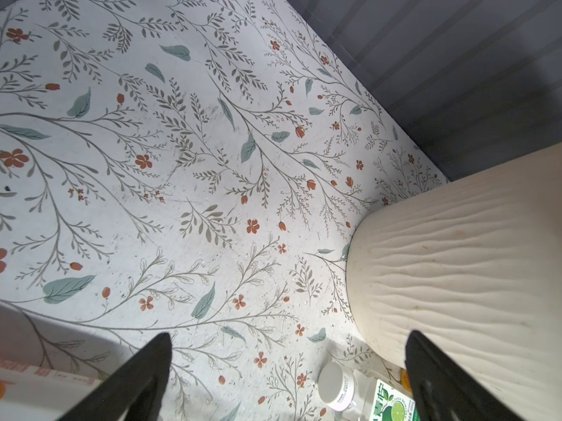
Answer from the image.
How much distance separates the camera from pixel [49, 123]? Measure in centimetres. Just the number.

21.2

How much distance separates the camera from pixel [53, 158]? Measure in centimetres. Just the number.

20.9

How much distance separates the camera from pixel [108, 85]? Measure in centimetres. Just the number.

23.9

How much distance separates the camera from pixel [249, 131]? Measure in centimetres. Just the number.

30.2

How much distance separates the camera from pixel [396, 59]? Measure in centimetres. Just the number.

39.9

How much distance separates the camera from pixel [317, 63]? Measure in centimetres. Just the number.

38.4

